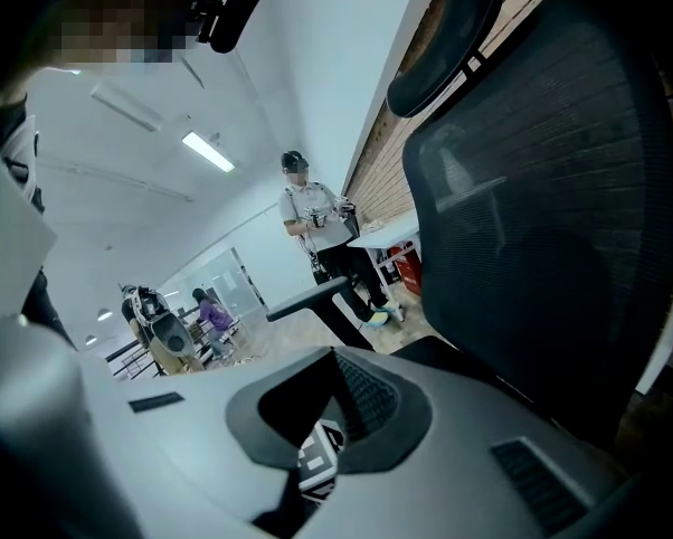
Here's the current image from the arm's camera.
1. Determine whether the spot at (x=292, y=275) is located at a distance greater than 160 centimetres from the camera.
yep
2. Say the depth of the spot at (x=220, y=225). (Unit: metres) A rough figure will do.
3.37 metres
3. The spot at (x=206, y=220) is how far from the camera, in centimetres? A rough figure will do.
331 centimetres
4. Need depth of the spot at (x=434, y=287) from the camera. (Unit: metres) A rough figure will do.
0.38 metres
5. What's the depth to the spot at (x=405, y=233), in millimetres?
444 millimetres
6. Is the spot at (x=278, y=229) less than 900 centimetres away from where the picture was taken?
yep
